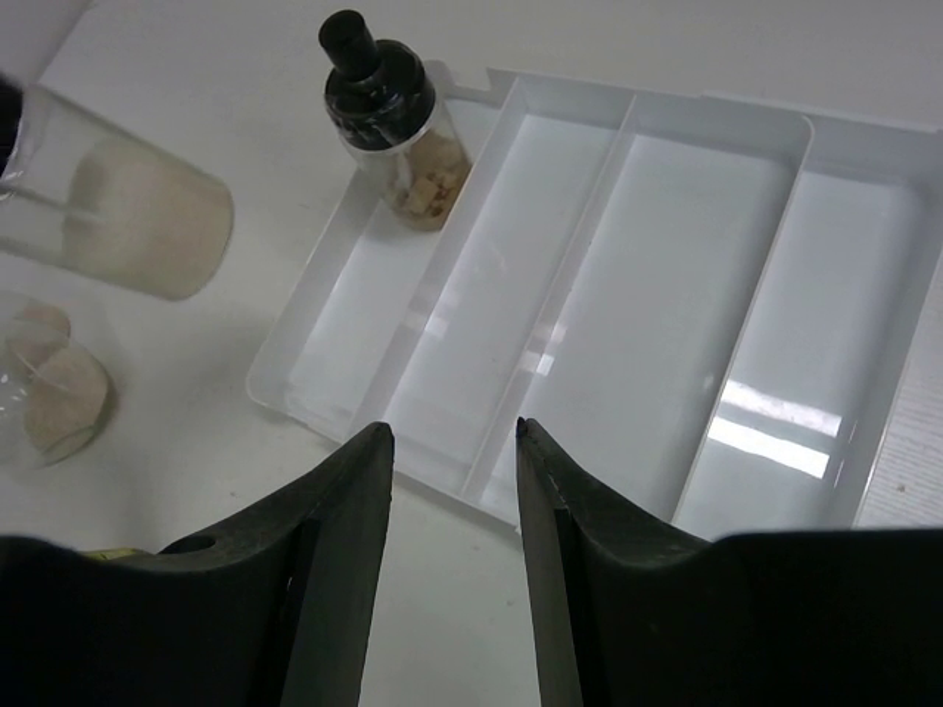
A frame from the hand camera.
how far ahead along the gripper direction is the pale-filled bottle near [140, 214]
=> 11.4 centimetres
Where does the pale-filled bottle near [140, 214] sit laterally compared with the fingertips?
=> 12.9 centimetres to the left
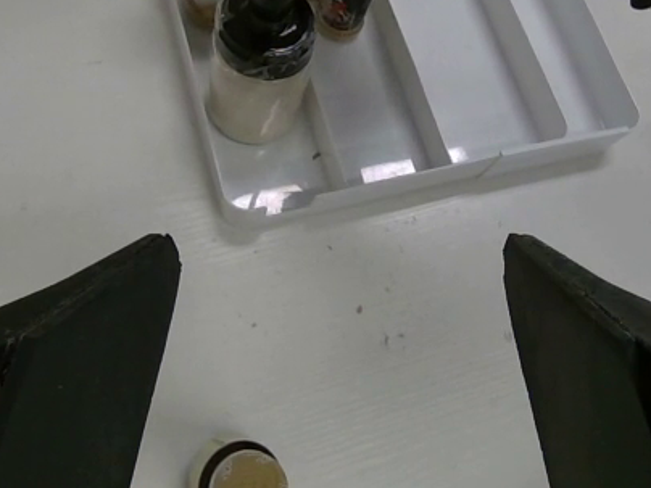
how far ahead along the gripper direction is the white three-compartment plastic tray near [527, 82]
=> 30.3 centimetres
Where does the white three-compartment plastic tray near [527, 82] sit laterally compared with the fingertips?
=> 14.1 centimetres to the right
